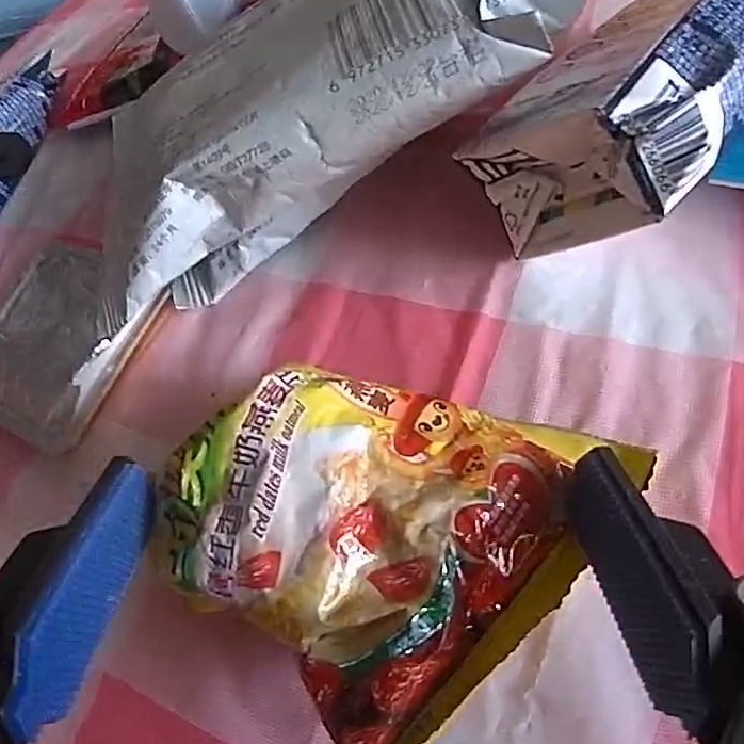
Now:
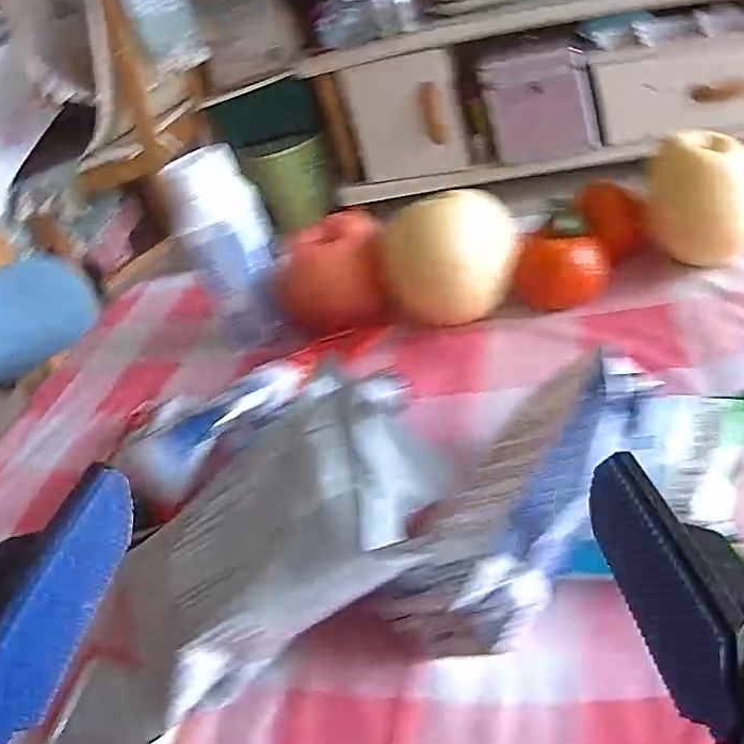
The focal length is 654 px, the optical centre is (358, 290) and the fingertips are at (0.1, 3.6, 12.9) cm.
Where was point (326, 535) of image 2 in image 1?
[410, 9]
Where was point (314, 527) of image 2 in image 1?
[392, 4]
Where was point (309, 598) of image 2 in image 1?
[365, 99]
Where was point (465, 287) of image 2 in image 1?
out of view
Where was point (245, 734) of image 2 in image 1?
[236, 343]
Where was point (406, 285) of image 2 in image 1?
out of view
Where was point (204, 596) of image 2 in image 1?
[205, 116]
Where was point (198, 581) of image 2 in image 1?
[202, 100]
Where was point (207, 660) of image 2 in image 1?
[193, 209]
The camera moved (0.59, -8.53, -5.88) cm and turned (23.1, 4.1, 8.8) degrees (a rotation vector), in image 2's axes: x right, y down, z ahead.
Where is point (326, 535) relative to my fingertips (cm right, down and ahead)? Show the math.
In image 1: (410, 9)
Lens distortion: too large to triangulate
Estimated depth ≈ 20.7 cm
Right of the camera ≈ -1.1 cm
Down from the camera ≈ 8.2 cm
Offset = (right, down, depth) - fingertips = (-1.1, 8.2, 20.7) - (0.1, 3.6, 12.9) = (-1.2, 4.6, 7.8) cm
Would the fingertips close on that exact spot? no
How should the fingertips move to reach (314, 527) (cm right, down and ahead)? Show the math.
In image 1: (392, 4)
Lens distortion: too large to triangulate
Estimated depth ≈ 21.1 cm
Right of the camera ≈ -1.5 cm
Down from the camera ≈ 8.0 cm
Offset = (right, down, depth) - fingertips = (-1.5, 8.0, 21.1) - (0.1, 3.6, 12.9) = (-1.6, 4.4, 8.2) cm
Would the fingertips close on that exact spot? no
